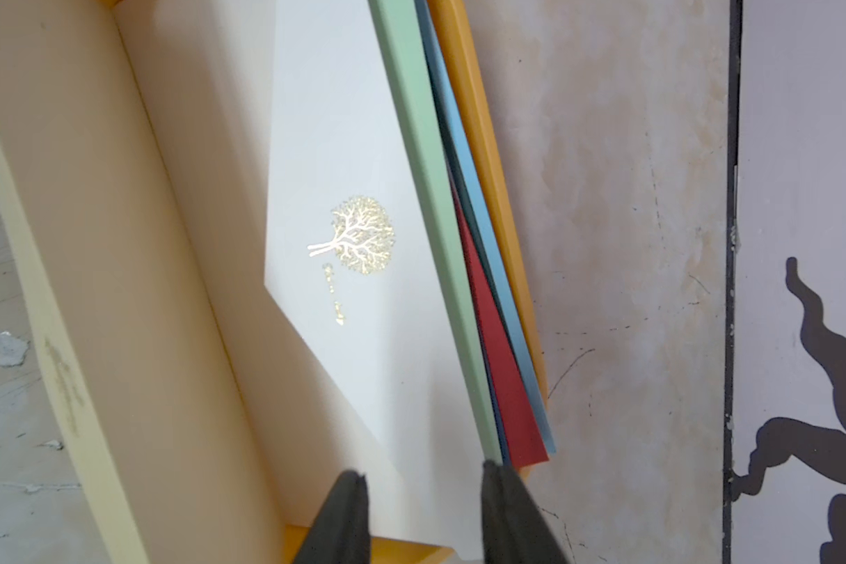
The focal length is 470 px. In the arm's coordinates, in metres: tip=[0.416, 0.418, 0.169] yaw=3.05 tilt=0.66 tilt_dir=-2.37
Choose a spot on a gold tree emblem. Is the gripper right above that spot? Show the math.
Gold tree emblem: pixel (364, 232)
Going straight down, the gripper lands at: (318, 374)
Offset right in the picture ≈ 0.007 m
Offset up in the picture ≈ 0.050 m
Picture right, in the arm's axes = (cos(yaw), sin(yaw)) = (cos(3.05), sin(3.05)) = (-0.996, 0.091)
Picture up, in the arm's axes = (-sin(yaw), cos(yaw)) = (-0.091, -0.996)
Move = offset right * picture right + offset up * picture up = 0.007 * (-0.996, 0.091) + 0.050 * (-0.091, -0.996) = (-0.012, -0.049) m
New position = tip + move = (0.416, 0.418) + (-0.012, -0.049) = (0.404, 0.369) m
Length of the move = sqrt((-0.012)^2 + (-0.049)^2) = 0.050 m
Lined up (within 0.02 m)? 0.050 >= 0.02, so no
